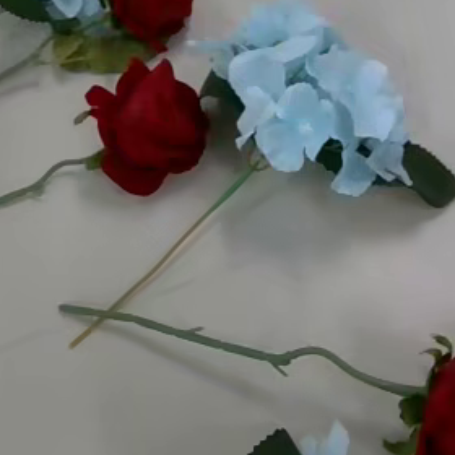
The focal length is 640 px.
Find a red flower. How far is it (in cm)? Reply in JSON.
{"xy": [148, 129], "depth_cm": 44.6}
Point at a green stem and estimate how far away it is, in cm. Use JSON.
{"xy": [283, 359], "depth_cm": 39.3}
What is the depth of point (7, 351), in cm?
45.1
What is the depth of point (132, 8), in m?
0.518
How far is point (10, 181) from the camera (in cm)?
52.7
